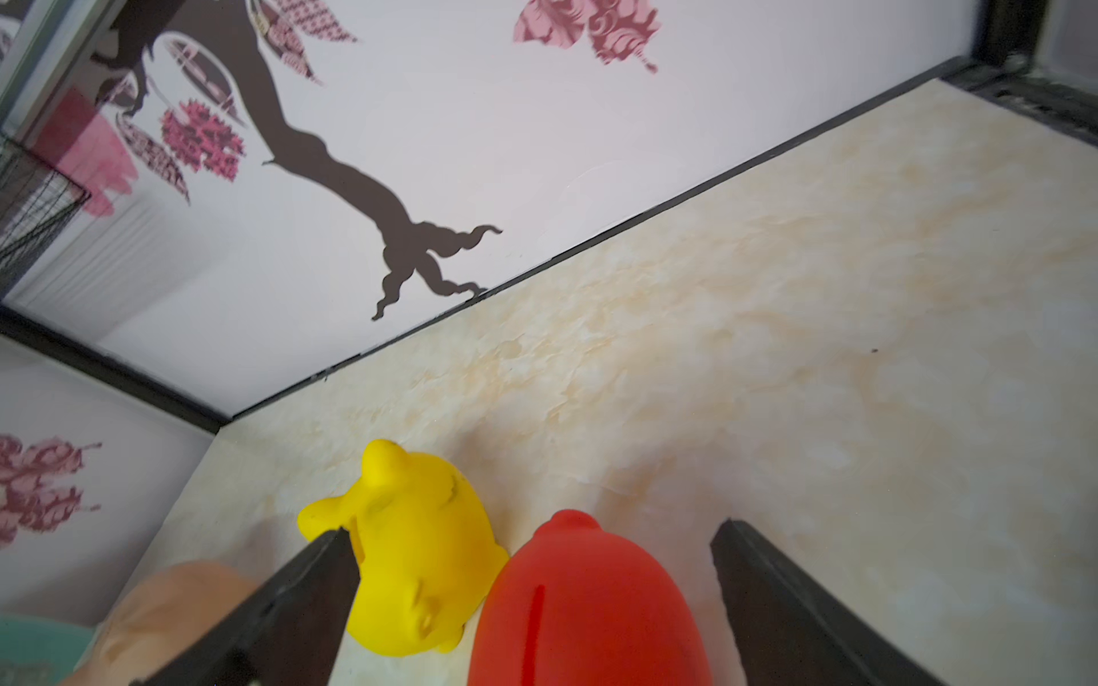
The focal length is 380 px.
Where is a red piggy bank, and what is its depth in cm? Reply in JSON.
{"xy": [588, 600], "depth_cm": 14.8}
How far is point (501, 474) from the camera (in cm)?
33.3
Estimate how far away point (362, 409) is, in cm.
51.3
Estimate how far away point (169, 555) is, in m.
0.552
